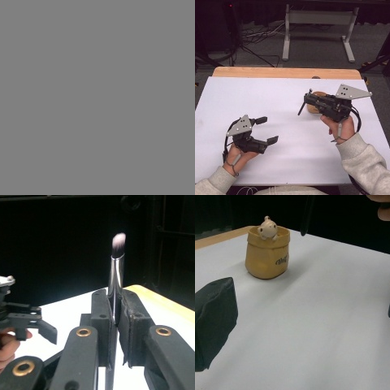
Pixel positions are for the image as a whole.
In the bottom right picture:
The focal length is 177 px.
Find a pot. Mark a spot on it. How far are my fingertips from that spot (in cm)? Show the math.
Where the fingertips would meet: pixel (316, 295), depth ≈ 11.2 cm
Pot: pixel (266, 256), depth ≈ 30.1 cm
Forward = object depth - fingertip depth = 30.1 - 11.2 = 18.9 cm
Right of the fingertips ≈ -6.8 cm
Down from the fingertips ≈ -6.4 cm
Distance = √(forward² + right² + down²) = √(18.9² + (-6.8)² + (-6.4)²) = 21.1 cm
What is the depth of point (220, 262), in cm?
36.5
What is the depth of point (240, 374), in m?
0.177
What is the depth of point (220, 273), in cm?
33.2
